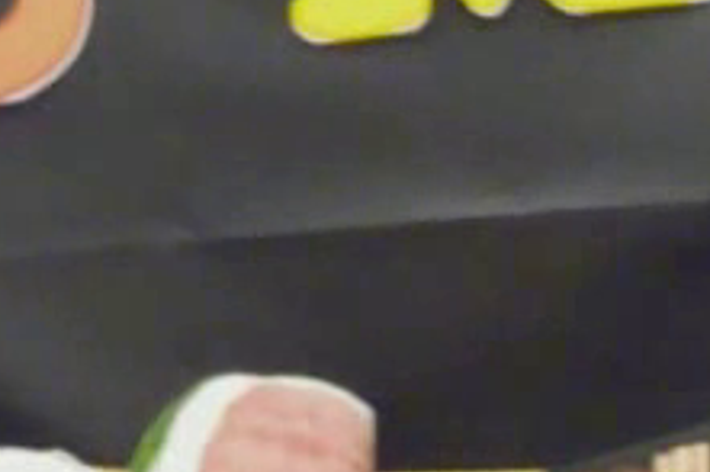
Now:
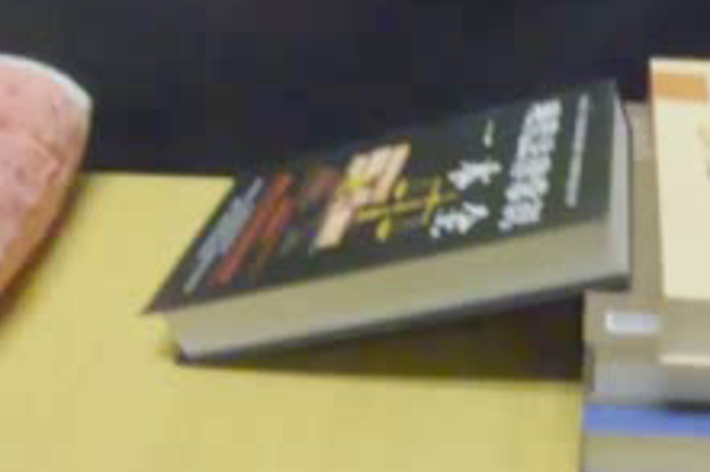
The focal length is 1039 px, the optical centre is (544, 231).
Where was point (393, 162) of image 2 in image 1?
[699, 461]
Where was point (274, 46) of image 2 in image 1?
[533, 329]
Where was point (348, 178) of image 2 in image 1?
out of view
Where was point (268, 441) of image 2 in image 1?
out of view
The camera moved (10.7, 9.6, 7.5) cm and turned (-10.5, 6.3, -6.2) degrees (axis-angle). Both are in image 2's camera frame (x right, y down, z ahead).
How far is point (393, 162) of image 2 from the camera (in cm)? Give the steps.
Same point in image 1: (699, 461)
Lens distortion: too large to triangulate
Depth ≈ 60.0 cm
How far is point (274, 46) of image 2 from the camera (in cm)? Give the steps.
Same point in image 1: (533, 329)
Lens distortion: too large to triangulate
Depth ≈ 78.9 cm
